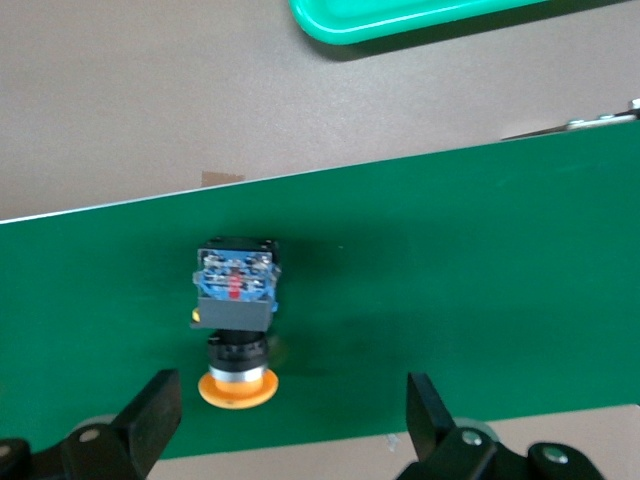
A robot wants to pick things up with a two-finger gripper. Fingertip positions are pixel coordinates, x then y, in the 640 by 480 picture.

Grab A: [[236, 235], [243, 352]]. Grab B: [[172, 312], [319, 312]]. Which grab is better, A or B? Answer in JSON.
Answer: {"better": "B", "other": "finger_hits_object"}

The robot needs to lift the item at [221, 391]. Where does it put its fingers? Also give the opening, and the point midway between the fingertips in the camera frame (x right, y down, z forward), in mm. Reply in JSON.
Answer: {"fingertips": [[190, 310], [299, 312]], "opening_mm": 55, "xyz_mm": [-39, 35, 195]}

